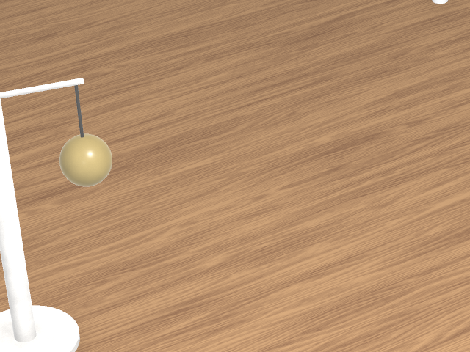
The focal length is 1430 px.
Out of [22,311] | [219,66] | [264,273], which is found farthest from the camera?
[219,66]

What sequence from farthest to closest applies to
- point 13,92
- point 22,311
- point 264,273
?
point 264,273 → point 22,311 → point 13,92

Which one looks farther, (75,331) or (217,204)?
(217,204)

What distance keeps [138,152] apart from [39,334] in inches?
18.33

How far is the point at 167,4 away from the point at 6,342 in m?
1.016

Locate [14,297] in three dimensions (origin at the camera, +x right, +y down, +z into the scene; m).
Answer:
(-0.259, 0.143, 1.675)

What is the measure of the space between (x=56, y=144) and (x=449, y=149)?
1.917 feet

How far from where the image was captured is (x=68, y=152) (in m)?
1.514

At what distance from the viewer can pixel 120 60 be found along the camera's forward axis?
238.6 centimetres

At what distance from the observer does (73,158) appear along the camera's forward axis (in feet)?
4.952

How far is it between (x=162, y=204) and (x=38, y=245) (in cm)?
18.7

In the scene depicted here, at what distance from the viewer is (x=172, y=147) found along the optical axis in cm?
212.4

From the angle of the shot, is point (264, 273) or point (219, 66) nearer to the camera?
point (264, 273)

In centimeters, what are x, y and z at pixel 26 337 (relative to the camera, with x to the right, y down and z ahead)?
(-25.0, 19.4, 170.6)

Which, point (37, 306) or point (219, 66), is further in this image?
point (219, 66)

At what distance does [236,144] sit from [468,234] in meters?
0.407

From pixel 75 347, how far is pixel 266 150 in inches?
20.57

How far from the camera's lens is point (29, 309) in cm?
169.2

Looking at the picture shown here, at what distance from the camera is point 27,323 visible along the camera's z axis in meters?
1.697

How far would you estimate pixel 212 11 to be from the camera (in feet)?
8.327

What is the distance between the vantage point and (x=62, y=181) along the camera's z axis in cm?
205.6

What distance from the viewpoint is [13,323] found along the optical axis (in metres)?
1.699

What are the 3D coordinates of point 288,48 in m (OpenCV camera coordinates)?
(0.091, -0.215, 2.395)
